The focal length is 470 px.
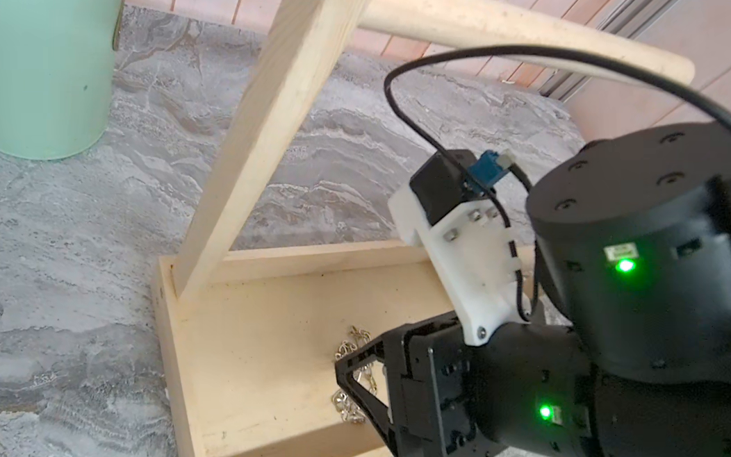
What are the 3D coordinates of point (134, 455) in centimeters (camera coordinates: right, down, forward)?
(-13.7, 12.7, 25.5)

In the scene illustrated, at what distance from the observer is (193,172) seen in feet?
1.222

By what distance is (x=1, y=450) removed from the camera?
0.726ft

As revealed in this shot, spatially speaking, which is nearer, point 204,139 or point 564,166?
point 564,166

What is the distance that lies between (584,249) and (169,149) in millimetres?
324

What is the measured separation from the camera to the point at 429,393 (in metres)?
0.214

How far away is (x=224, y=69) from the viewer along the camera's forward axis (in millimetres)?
449

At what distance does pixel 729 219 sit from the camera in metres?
0.141

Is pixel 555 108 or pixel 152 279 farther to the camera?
pixel 555 108

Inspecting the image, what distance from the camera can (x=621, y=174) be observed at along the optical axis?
16.0 cm

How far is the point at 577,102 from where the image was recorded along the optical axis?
80.9 cm

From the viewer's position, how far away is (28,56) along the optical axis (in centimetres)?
24.5

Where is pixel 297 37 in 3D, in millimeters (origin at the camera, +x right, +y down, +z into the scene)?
(-23, -56, 149)

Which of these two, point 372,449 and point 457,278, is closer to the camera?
point 457,278

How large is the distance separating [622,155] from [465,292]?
88mm

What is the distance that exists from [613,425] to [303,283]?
0.786 ft

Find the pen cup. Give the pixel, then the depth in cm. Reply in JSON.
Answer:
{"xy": [19, 41], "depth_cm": 23.7}

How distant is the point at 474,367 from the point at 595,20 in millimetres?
675
